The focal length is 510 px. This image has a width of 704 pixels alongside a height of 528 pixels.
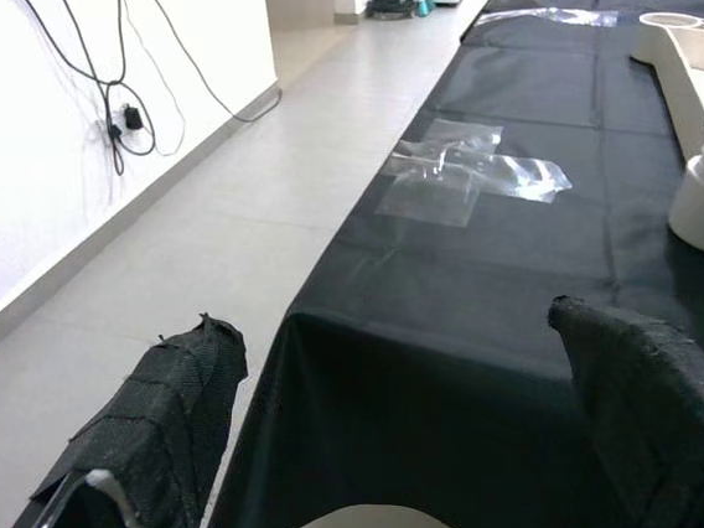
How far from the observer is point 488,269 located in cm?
29.4

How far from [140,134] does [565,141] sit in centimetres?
141.6

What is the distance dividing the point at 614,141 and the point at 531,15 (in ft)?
1.496

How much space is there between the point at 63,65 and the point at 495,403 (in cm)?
138.6

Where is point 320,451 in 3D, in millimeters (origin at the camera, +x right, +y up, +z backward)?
(-18, -110, -293)

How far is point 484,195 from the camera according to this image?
0.357 m

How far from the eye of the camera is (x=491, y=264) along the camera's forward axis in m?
0.298

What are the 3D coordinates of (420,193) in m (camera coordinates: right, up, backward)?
(0.049, 0.050, -0.361)

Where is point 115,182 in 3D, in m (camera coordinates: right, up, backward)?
(-0.684, 0.235, -1.479)

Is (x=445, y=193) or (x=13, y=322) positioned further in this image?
(x=13, y=322)

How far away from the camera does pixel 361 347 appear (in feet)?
0.859

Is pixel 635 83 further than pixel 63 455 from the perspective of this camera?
Yes

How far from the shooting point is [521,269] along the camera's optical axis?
0.960 feet

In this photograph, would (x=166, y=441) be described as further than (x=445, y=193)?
No

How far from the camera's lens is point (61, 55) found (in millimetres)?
1241

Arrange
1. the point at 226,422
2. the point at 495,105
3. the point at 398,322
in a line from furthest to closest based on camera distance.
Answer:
the point at 495,105 > the point at 398,322 > the point at 226,422

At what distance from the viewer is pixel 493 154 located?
40.5cm

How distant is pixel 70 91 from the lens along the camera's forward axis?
1.280 meters

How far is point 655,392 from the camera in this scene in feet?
0.230

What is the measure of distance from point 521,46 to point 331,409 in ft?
1.800

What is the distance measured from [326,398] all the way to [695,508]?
230 mm

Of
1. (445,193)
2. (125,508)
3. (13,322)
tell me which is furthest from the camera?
(13,322)

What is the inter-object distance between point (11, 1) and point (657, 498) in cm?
142.2
